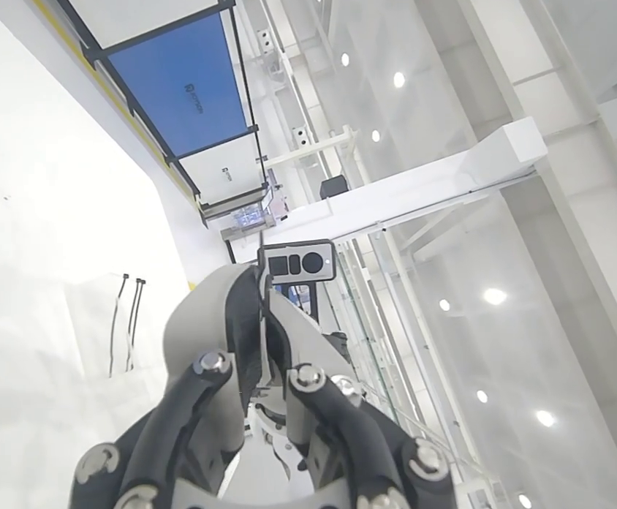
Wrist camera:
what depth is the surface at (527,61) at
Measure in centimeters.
approximately 470.0 centimeters
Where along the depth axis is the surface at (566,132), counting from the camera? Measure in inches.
approximately 186.1 inches
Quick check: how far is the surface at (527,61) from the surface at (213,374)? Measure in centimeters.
approximately 583.5 centimeters
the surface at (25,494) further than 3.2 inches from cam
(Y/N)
Y
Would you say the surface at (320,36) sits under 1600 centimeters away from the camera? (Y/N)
Y
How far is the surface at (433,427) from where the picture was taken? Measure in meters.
approximately 5.845 meters
